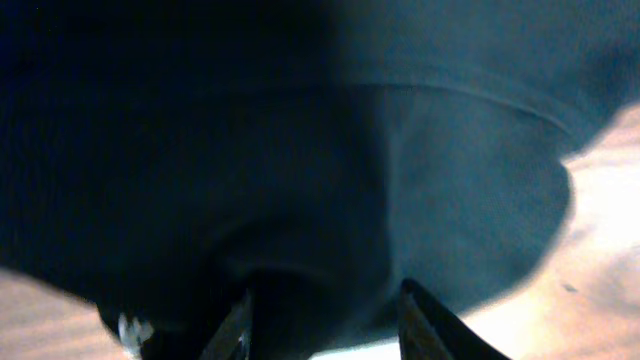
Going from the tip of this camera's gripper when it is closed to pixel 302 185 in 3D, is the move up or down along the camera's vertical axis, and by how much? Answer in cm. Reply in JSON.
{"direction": "up", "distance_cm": 3.2}

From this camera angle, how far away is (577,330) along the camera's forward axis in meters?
0.15

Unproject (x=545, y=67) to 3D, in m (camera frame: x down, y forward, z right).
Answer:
(-0.041, 0.116, 0.080)

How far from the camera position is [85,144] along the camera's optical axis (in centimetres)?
9.1

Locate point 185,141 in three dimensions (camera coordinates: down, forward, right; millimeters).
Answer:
(-12, 97, -41)

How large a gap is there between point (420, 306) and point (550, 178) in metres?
0.09

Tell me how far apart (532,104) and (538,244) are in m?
0.06

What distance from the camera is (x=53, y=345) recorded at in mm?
102

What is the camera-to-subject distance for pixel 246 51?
3.59 inches

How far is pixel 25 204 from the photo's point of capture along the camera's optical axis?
90 mm

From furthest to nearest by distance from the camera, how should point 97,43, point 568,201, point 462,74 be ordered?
point 568,201, point 462,74, point 97,43

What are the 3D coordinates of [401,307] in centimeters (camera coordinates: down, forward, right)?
(3.6, 9.2, 2.2)

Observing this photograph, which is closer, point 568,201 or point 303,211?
point 303,211

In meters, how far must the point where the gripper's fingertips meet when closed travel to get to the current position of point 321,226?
0.03

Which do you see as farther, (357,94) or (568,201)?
(568,201)

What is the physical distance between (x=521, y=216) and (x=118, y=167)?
145 mm

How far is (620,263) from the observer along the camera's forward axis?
149 mm

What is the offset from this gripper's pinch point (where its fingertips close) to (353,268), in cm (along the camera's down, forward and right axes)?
(-0.2, 2.2, 1.2)

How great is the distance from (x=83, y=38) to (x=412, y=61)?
3.69 inches

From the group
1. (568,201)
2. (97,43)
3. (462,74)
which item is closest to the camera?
(97,43)

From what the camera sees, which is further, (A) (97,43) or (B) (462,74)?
(B) (462,74)

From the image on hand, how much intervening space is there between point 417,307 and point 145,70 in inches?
3.72

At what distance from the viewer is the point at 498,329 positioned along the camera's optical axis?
14.3cm

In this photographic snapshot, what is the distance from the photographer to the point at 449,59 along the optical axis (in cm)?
10.6

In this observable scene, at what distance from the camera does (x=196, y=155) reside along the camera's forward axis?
0.10m

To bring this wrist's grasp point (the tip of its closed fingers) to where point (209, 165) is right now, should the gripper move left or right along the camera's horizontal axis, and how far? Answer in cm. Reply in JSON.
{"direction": "left", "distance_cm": 3.4}
